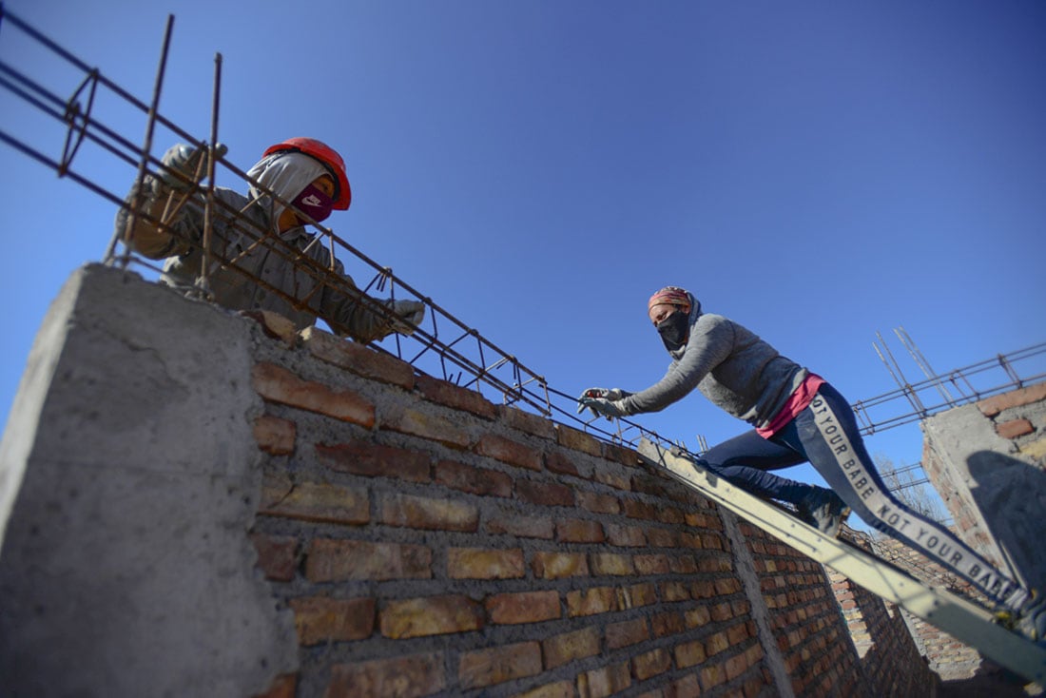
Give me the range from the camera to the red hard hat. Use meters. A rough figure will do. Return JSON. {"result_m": 1.9}
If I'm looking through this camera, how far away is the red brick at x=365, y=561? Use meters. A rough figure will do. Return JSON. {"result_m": 1.0}
